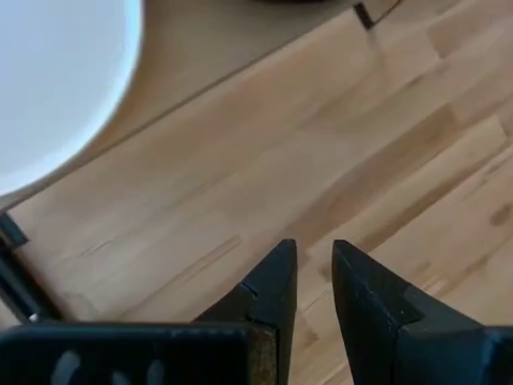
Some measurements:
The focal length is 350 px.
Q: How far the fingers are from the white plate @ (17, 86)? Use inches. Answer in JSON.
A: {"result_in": 6.8}
